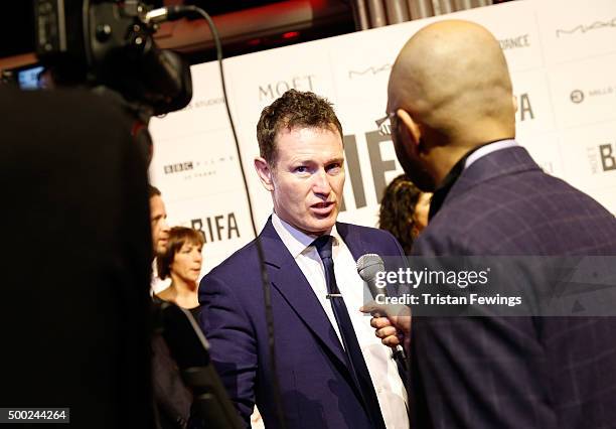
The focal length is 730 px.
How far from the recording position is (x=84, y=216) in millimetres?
861

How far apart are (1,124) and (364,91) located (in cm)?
345

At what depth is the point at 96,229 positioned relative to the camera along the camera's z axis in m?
0.86

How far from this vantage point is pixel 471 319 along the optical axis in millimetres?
1295

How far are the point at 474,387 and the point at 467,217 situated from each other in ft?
1.00

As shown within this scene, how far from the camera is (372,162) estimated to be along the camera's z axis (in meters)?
4.18

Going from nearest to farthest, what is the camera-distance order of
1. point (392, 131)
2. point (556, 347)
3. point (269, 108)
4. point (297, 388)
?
1. point (556, 347)
2. point (392, 131)
3. point (297, 388)
4. point (269, 108)

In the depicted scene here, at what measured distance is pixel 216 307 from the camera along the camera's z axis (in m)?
2.14

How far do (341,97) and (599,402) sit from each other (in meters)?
3.08

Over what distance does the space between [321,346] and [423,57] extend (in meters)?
0.96

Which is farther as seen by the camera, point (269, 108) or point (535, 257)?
point (269, 108)

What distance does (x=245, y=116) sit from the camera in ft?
13.9

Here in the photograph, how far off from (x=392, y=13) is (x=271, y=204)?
164 centimetres

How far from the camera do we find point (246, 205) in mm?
4238

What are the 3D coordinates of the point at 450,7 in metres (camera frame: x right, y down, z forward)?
(0.93, -1.35, 4.74)

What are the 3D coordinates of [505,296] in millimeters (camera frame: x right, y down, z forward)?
(355, 147, 1307)

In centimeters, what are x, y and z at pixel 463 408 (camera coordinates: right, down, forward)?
(27, 34, 128)

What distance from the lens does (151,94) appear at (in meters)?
1.30

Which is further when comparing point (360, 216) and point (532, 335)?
point (360, 216)

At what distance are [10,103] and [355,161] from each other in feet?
11.0

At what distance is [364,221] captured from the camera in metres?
4.14

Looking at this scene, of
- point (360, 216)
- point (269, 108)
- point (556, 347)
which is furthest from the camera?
point (360, 216)

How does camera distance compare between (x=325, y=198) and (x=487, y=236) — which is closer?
(x=487, y=236)
